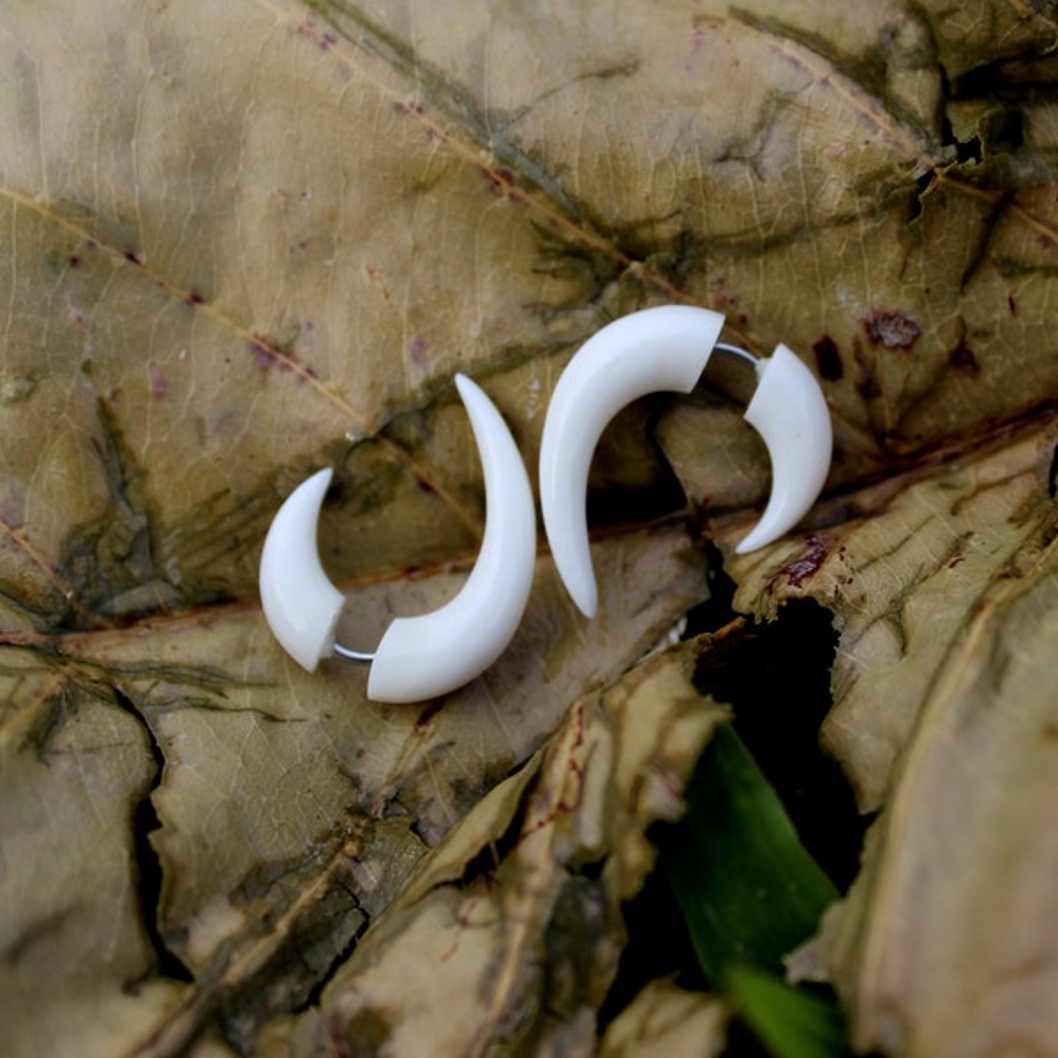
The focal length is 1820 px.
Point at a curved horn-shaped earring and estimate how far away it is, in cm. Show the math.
Position in the image: (431, 633)
Edge pixels: (283, 644), (533, 521)
Apparent size = sqrt((533 - 283)^2 + (644 - 521)^2) = 279 px
Real size ≈ 3.4 cm
Distance = focal length * real size / apparent size = 1820 * 3.4 / 279 = 22.2 cm
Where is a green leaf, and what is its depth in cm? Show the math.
Position in the image: (741, 866)
Edge pixels: (716, 732), (764, 968)
Apparent size = sqrt((764 - 716)^2 + (968 - 732)^2) = 241 px
Real size ≈ 2.6 cm
Distance = focal length * real size / apparent size = 1820 * 2.6 / 241 = 19.6 cm
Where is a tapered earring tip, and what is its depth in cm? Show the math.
Position in the image: (789, 443)
Edge pixels: (782, 535), (794, 355)
Apparent size = sqrt((794 - 782)^2 + (535 - 355)^2) = 180 px
Real size ≈ 2.2 cm
Distance = focal length * real size / apparent size = 1820 * 2.2 / 180 = 22.2 cm
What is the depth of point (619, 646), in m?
0.223
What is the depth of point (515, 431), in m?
0.229
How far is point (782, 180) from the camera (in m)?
0.220
